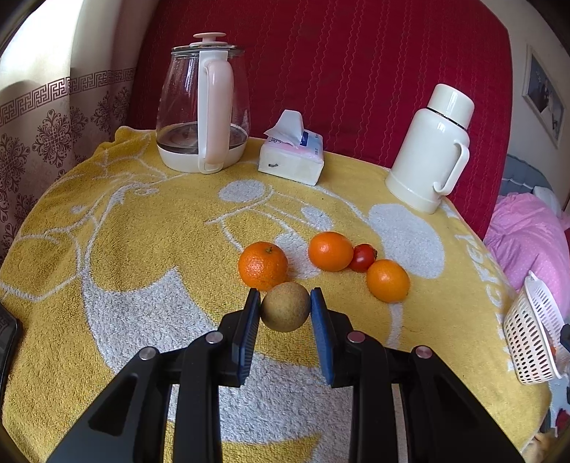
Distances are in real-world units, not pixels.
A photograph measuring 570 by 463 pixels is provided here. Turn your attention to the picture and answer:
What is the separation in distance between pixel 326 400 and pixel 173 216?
0.712ft

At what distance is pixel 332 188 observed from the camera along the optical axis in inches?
13.55

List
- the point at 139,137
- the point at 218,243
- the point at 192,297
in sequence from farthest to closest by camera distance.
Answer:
the point at 139,137 > the point at 218,243 > the point at 192,297

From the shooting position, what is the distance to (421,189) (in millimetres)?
350

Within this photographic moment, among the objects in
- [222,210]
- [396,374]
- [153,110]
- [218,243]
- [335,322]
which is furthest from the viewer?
[153,110]

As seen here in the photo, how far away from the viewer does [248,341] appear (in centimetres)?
8.2

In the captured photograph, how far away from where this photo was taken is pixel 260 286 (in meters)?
0.166

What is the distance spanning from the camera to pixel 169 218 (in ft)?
0.696

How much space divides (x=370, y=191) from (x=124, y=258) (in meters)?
0.368

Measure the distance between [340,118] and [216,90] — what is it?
0.601 m

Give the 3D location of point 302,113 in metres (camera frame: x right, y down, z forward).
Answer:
(0.057, -0.390, 0.671)

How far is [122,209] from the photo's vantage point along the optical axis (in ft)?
0.654

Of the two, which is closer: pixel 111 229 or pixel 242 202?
pixel 111 229

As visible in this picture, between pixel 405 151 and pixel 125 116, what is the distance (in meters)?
0.912

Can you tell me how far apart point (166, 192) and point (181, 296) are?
14.5cm

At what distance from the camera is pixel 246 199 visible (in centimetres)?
26.5

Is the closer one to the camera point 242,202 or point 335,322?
point 335,322

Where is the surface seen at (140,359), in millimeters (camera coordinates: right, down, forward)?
(-53, 46, 60)

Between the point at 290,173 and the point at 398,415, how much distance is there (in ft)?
1.045

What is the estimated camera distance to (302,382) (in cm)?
12.8

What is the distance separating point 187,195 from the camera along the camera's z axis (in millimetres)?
248

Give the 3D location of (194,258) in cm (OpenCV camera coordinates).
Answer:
(-8.0, 2.4, 18.9)

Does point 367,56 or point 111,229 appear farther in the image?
point 367,56
